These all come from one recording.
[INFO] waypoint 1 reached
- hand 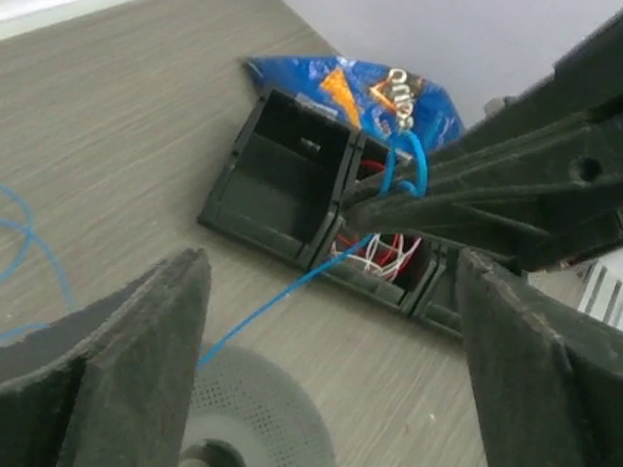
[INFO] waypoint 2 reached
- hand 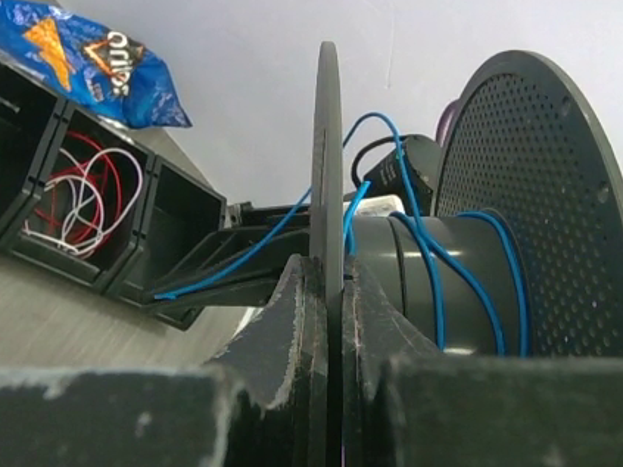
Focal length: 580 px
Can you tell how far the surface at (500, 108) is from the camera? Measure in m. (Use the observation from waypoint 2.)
0.189 m.
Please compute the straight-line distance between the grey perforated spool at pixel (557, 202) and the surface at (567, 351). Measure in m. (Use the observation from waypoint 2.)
0.038 m.
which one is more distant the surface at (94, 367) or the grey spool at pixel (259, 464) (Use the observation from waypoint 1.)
The grey spool at pixel (259, 464).
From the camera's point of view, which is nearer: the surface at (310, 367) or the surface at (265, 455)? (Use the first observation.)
The surface at (265, 455).
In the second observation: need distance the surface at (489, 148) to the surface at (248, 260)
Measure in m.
0.218 m.
